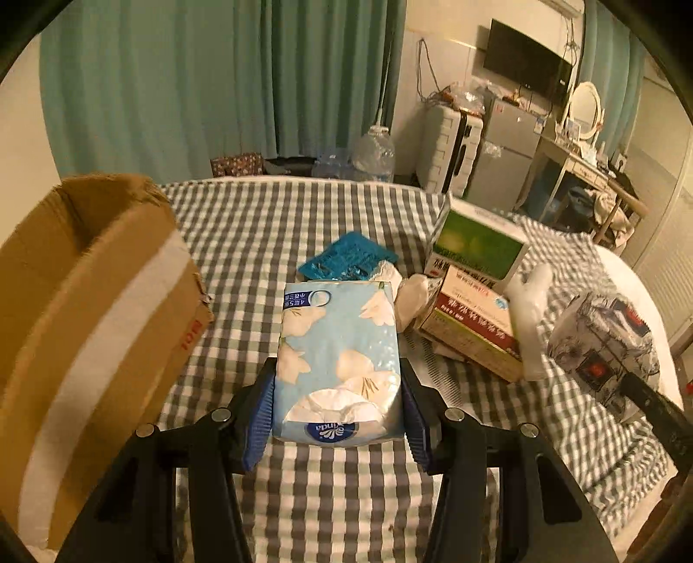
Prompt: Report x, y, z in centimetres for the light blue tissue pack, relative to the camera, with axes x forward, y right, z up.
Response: (10.0, 0.1, -2.2)

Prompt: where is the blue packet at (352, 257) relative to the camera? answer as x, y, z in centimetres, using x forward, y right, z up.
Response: (28.4, 1.8, 4.3)

